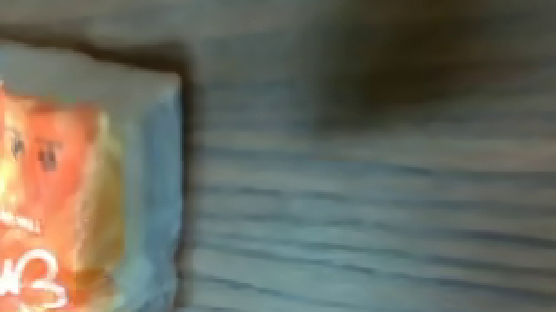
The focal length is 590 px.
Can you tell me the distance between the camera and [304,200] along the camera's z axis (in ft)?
0.416

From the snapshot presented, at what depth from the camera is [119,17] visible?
114 millimetres

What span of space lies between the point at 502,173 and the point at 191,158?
2.40 inches

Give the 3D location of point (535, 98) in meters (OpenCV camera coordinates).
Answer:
(0.045, -0.010, 0.112)

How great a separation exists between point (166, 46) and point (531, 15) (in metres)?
0.065

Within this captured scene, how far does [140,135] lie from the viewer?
10.1 cm

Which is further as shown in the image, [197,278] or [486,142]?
[197,278]

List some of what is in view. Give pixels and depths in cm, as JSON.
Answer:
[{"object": "wood-grain table", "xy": [522, 231], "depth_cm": 12.4}, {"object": "orange packet", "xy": [31, 233], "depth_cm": 9.8}]

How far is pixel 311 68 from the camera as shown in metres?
0.114

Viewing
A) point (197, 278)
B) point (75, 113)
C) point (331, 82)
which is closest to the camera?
point (75, 113)

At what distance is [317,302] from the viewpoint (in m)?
0.138

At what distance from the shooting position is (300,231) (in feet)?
0.428

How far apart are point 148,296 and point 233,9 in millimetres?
60

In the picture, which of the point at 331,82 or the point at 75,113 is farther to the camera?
the point at 331,82

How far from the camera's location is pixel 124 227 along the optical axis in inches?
4.09

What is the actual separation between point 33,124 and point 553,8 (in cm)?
8.9

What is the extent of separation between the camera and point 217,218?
132 mm

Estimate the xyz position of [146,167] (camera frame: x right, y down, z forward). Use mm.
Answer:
(-24, 2, 107)
